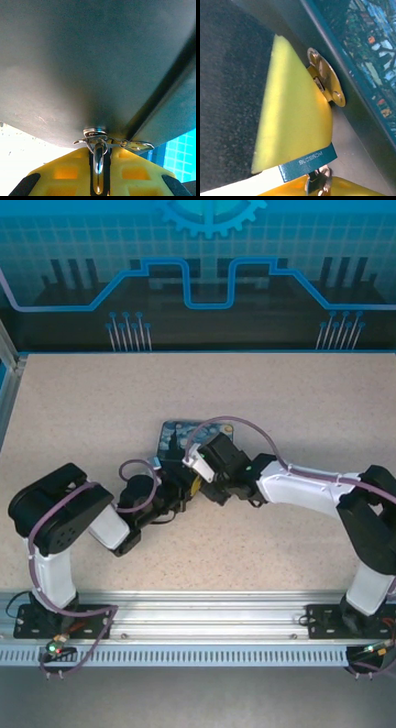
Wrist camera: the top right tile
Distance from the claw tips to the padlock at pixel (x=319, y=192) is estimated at 1.7 cm.
